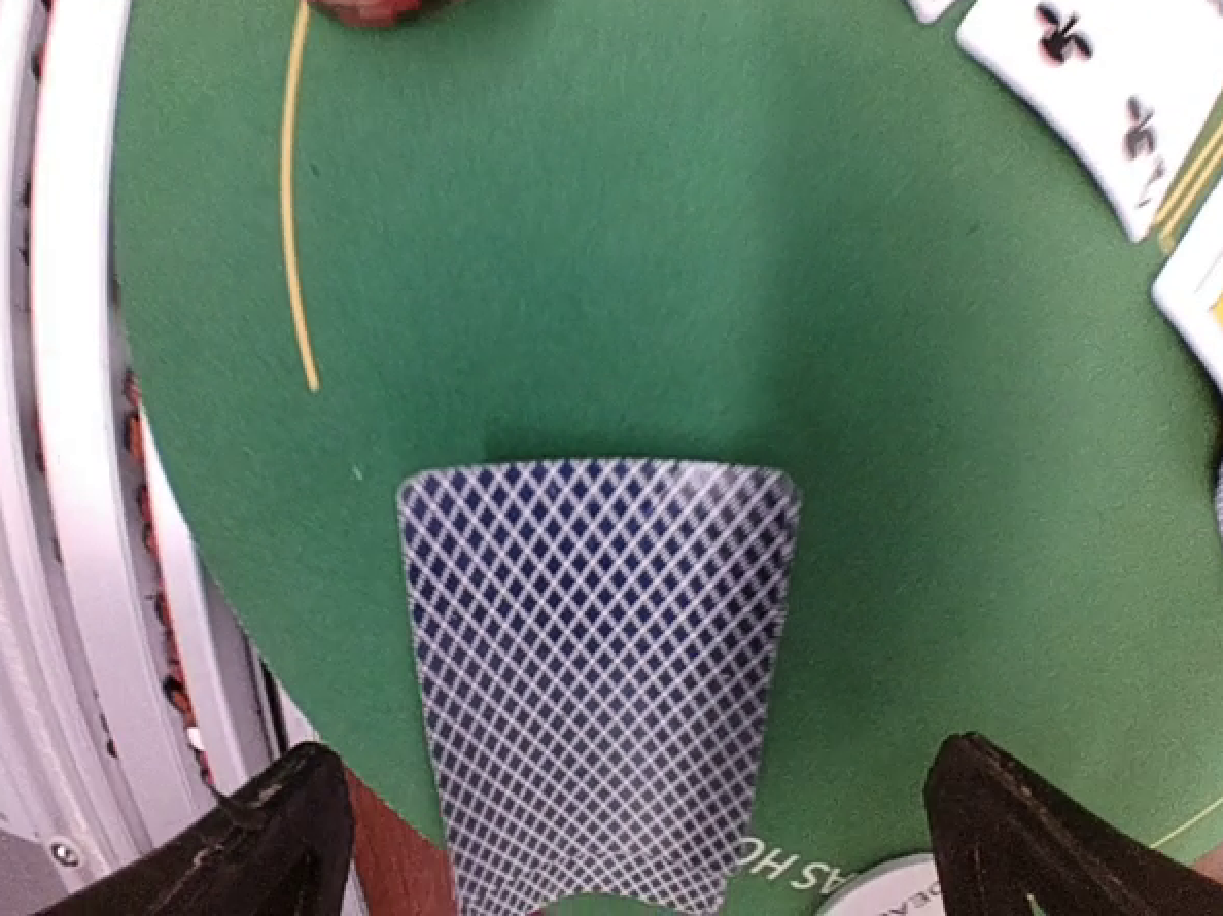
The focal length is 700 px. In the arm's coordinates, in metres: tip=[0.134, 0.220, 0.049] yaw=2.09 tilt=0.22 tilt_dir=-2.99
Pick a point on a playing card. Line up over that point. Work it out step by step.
Playing card: pixel (1121, 29)
Going straight down, the gripper lands at: (625, 682)
Gap right in the image ≈ 0.107 m
Gap up in the image ≈ 0.129 m
Image right, in the arm's axes = (cos(yaw), sin(yaw)) = (cos(2.09), sin(2.09)) = (-0.496, 0.868)
Image up, in the arm's axes = (-sin(yaw), cos(yaw)) = (-0.868, -0.496)
Move = gap right × image right + gap up × image up = 0.107 × (-0.496, 0.868) + 0.129 × (-0.868, -0.496) = (-0.165, 0.029) m
Goal = tip + move = (0.134, 0.220) + (-0.165, 0.029) = (-0.031, 0.249) m
Distance to move = √((-0.165)² + 0.029²) = 0.168 m
Lined up before moving (within 0.02 m)? 0.168 ≥ 0.02, so no
